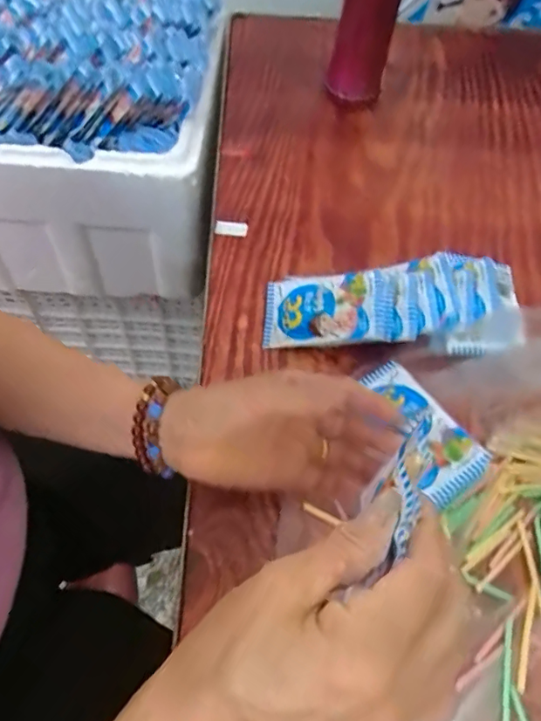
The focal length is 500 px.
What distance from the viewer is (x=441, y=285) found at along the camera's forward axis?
17.29 inches

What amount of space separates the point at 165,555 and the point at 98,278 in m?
0.535

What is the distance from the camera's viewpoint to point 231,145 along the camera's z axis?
1.876 ft

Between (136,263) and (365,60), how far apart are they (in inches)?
14.86

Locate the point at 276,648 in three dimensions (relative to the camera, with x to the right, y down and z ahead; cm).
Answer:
(0.2, 10.1, 18.3)

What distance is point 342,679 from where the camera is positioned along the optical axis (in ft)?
0.565

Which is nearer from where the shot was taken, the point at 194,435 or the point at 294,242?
the point at 194,435

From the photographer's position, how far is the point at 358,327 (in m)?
0.415

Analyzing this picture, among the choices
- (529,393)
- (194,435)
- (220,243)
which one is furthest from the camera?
(220,243)

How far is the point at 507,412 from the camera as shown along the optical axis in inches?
15.38

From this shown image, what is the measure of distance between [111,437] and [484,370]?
286 millimetres

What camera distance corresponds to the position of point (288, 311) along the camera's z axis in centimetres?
44.4

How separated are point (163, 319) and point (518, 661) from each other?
647mm

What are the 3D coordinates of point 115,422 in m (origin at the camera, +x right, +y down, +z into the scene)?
(-0.102, 0.041, 0.327)

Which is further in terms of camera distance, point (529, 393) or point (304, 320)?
point (304, 320)

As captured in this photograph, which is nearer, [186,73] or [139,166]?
[139,166]

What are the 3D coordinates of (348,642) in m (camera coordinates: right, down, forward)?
(0.026, 0.095, 0.175)

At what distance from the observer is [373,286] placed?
1.413ft

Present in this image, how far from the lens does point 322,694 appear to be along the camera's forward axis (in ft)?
0.569

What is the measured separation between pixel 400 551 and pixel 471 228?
0.475 meters

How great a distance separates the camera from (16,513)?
0.357m

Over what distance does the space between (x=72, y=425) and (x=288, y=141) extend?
42.2 centimetres

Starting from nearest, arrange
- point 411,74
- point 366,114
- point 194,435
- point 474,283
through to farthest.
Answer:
point 194,435
point 474,283
point 366,114
point 411,74
